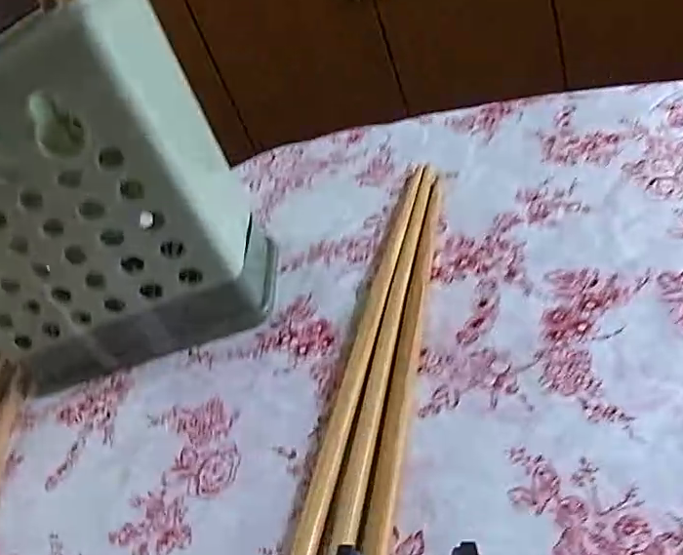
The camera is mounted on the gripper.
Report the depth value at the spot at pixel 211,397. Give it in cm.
21.5
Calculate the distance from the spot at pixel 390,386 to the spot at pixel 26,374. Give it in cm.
17.8
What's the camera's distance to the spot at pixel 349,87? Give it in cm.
135.6
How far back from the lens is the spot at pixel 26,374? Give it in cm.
25.4
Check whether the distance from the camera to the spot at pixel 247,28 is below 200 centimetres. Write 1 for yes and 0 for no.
1
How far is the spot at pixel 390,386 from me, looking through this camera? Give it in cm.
18.7
